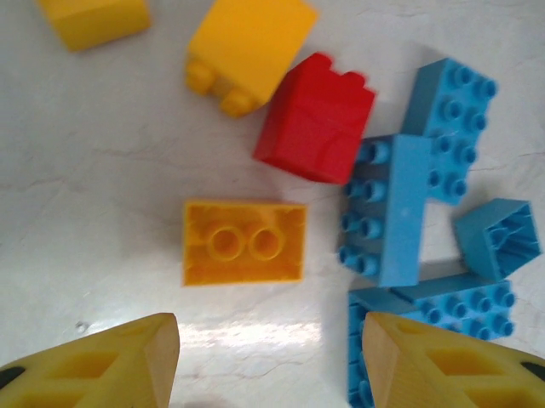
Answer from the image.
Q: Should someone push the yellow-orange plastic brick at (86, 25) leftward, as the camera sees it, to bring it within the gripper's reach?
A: no
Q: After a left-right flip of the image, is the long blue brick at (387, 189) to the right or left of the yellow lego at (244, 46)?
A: left
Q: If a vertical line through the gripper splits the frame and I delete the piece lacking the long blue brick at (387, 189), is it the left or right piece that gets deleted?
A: left
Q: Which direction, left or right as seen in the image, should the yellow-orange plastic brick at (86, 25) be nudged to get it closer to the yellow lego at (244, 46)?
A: right
